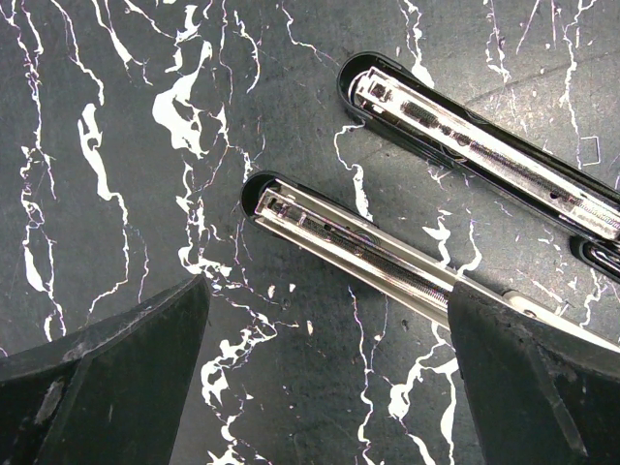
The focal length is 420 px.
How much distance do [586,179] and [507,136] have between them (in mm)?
38

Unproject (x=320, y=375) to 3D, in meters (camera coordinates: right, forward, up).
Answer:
(0.006, 0.231, -0.079)

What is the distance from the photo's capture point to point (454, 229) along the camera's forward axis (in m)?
0.207

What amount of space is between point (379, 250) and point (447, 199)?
43 mm

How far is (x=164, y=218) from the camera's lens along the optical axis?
235mm

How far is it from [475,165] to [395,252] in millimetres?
54

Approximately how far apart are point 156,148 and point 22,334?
14.6 cm

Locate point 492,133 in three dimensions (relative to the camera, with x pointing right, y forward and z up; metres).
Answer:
(0.079, 0.176, 0.043)

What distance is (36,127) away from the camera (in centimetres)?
24.1

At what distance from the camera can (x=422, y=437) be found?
22.6 cm

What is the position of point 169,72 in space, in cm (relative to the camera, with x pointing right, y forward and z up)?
(-7.3, 22.3, 8.4)

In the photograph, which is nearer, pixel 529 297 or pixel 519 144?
pixel 519 144

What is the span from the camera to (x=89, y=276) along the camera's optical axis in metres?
0.248

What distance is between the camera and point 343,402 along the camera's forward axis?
0.231 metres

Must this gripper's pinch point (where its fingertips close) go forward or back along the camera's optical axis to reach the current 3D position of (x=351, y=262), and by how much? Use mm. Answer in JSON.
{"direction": "forward", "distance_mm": 52}

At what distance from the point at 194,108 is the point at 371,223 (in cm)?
11.0

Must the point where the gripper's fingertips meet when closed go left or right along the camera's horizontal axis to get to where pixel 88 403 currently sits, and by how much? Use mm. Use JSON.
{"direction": "left", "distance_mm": 47}

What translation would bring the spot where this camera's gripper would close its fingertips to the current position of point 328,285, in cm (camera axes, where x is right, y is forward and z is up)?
(0.5, 7.4, -0.9)

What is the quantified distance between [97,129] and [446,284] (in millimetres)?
202

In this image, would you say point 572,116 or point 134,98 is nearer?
point 572,116

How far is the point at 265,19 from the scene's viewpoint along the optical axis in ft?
0.688

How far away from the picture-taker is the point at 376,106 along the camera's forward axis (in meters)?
0.182

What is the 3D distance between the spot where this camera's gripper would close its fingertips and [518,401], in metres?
0.075

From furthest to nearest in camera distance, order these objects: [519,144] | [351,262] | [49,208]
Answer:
1. [49,208]
2. [351,262]
3. [519,144]

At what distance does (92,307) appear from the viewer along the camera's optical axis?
9.89 inches

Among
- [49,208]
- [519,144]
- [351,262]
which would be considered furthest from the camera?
[49,208]

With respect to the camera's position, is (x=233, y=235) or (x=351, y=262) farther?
(x=233, y=235)
